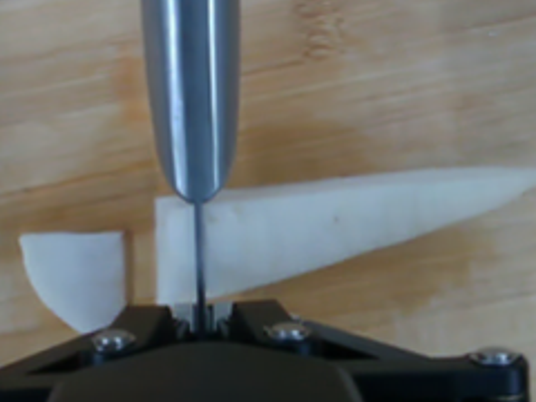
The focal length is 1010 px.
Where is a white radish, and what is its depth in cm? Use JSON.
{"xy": [74, 262], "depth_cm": 30.4}
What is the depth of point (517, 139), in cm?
30.8
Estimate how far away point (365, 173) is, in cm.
30.9
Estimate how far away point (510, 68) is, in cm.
30.8
